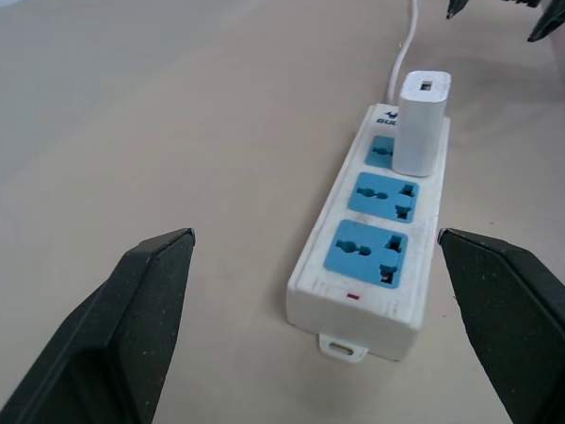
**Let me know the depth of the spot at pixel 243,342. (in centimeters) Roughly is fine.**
The camera is 17 cm from the spot at pixel 243,342.

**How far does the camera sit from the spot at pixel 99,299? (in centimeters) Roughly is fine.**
It's roughly 6 cm from the lens.

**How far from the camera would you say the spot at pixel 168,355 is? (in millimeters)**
80 mm.

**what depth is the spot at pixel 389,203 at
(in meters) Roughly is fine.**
Roughly 0.19 m.

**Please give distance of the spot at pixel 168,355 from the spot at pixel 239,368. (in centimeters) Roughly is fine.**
It comes to 9 cm.

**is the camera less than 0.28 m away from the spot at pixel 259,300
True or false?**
true

